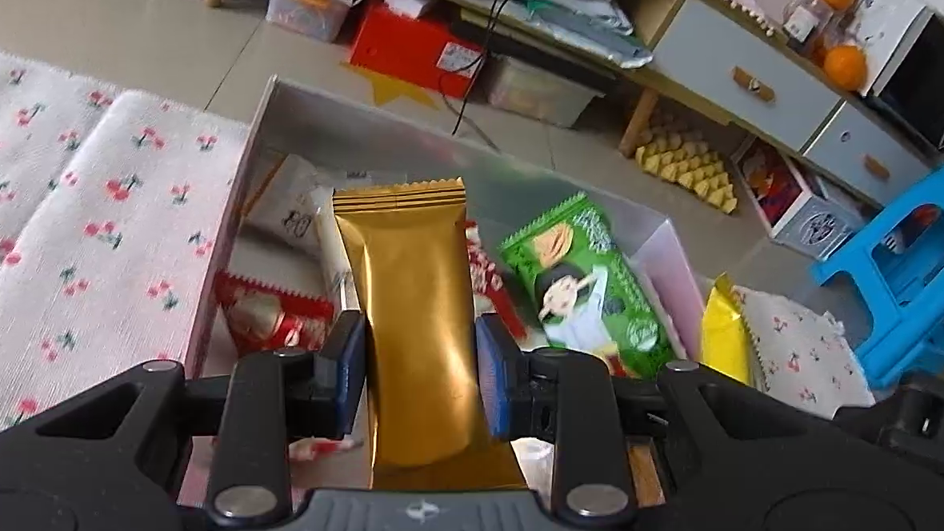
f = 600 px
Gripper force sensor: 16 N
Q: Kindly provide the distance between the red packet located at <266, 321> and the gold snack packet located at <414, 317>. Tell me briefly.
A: 7cm or so.
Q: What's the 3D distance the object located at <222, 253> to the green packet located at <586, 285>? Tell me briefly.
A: It's about 16cm.
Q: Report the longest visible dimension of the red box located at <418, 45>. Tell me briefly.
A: Around 22cm, longest side.
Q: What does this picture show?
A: A black gripper holds a shiny gold packet over an open box of wrapped snacks, with a cherry-patterned cloth beside it and furniture in the background.
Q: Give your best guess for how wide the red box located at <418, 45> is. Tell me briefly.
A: Looks like 12cm.
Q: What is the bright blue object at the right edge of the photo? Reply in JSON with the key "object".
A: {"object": "plastic stool or chair"}
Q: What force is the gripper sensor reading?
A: 16 N
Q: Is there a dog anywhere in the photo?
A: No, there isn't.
